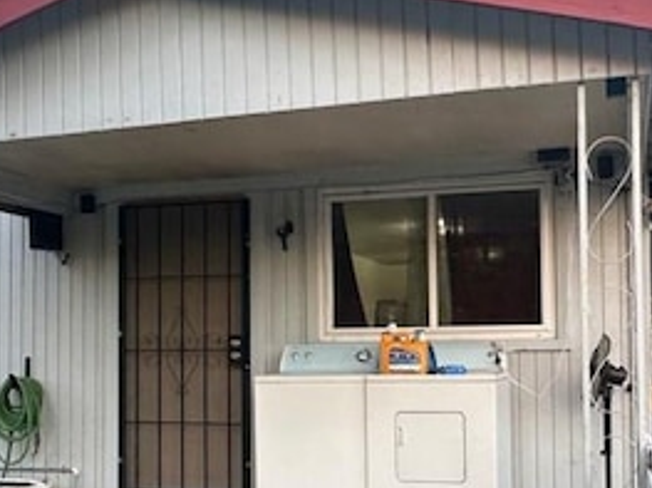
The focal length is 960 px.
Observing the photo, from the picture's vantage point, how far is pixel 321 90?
160 inches

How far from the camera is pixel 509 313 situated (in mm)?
5618

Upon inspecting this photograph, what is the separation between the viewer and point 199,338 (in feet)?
20.8

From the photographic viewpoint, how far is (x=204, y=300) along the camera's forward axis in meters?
6.34

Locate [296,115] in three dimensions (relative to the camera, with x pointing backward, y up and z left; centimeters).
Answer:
(-438, 58, 14)

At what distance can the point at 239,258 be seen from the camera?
20.6ft

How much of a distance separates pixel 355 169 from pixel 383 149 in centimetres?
55

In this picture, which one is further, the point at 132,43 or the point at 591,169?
the point at 591,169

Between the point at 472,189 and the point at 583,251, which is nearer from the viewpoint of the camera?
the point at 583,251

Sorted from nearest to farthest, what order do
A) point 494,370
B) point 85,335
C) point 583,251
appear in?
1. point 583,251
2. point 494,370
3. point 85,335

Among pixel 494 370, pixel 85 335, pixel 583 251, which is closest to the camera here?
pixel 583 251

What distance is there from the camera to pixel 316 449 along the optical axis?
5.26 meters

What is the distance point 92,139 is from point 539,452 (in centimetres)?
300

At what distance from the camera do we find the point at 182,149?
5.27 m

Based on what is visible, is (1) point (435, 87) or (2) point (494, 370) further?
(2) point (494, 370)

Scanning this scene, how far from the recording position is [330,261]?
6004mm

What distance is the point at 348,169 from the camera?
5.91 metres

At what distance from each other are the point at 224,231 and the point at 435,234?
4.73 ft

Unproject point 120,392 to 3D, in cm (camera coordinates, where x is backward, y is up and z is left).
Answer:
(-644, -102, 141)

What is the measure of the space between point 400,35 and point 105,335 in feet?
11.4

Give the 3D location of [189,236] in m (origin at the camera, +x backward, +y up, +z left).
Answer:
(-6.41, 0.05, 0.92)

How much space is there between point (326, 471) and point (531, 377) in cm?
130

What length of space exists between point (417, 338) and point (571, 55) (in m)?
2.12
